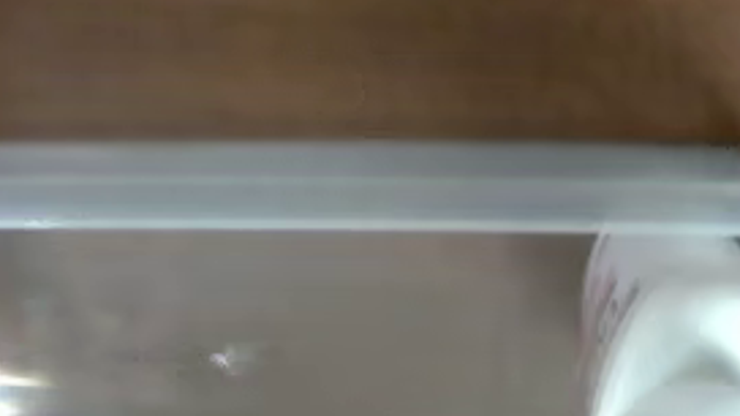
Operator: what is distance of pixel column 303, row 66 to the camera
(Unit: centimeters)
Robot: 24.1
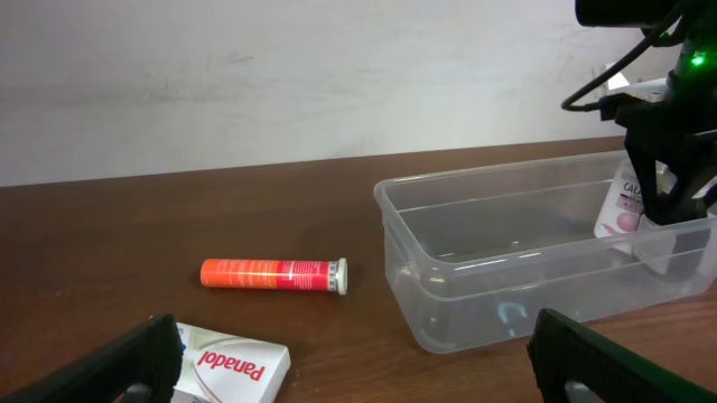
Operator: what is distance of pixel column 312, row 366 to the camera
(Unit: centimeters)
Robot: 28.4
